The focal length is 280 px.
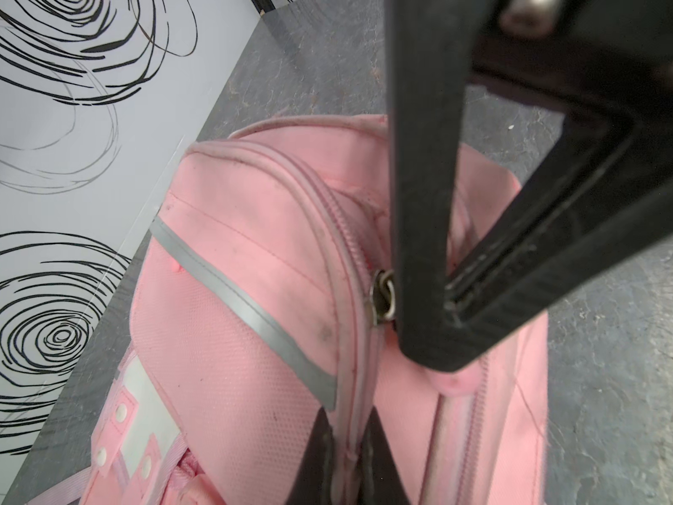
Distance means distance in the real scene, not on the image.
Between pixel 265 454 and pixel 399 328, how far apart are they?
0.092m

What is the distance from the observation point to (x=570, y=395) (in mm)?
176

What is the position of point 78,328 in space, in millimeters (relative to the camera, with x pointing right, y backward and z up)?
(-435, -491, -120)

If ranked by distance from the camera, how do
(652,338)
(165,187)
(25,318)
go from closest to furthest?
(652,338) < (25,318) < (165,187)

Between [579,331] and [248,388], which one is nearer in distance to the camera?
[248,388]

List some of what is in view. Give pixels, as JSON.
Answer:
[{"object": "zip slider", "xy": [383, 297]}]

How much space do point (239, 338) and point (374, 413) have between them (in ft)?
0.261

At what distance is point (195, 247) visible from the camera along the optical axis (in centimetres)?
14.9

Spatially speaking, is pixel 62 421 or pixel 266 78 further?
pixel 266 78

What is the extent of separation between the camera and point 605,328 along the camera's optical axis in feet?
0.591

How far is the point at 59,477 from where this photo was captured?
1.220 feet

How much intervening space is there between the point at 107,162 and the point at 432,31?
2.053 feet

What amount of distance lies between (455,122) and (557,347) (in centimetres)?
21.5

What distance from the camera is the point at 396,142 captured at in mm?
45

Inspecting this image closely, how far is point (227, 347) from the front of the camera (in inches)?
5.62

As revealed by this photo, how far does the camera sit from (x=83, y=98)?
469 mm

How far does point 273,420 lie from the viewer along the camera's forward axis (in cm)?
11.8

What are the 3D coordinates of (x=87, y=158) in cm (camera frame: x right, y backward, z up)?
(-40.7, -48.0, 14.4)
